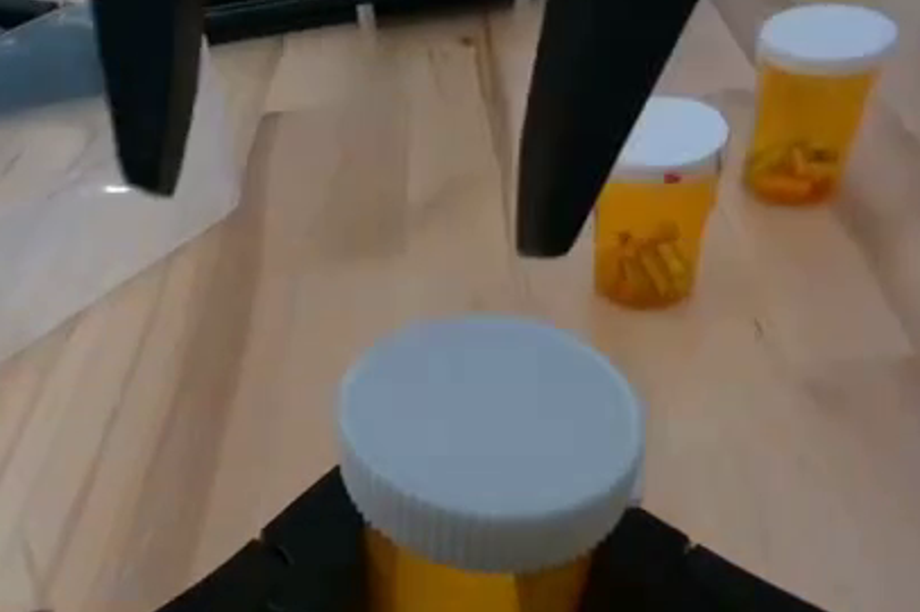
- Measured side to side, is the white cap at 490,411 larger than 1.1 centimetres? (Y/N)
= Y
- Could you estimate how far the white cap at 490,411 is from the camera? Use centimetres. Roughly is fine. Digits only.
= 6
